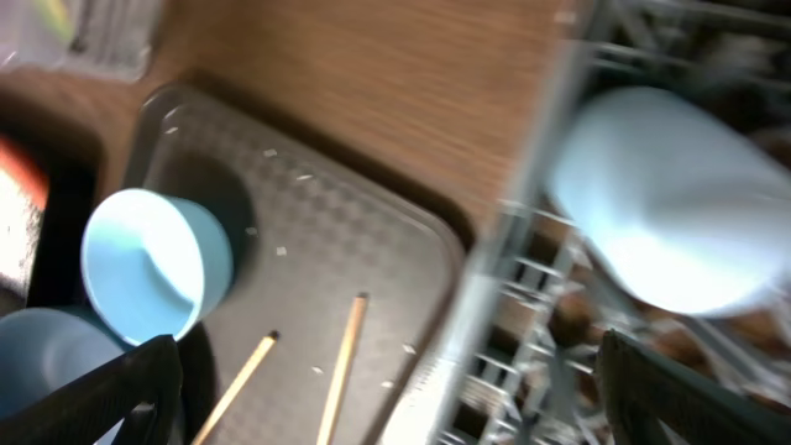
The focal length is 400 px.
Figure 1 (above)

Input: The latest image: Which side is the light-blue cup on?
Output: Left.
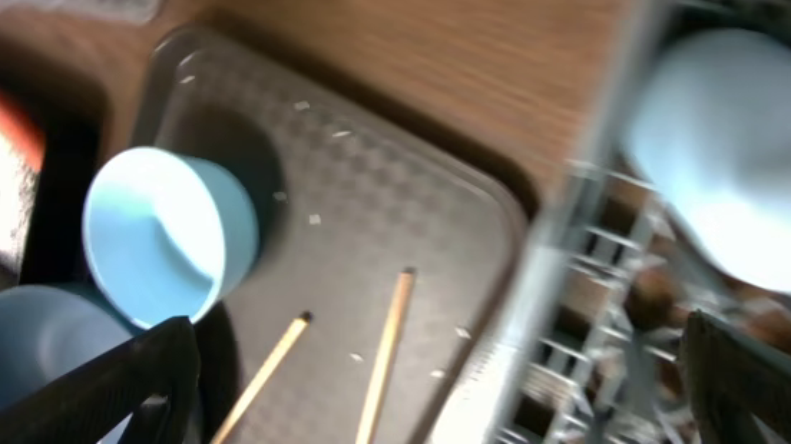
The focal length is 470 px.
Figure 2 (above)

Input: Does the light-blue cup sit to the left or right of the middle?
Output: Left.
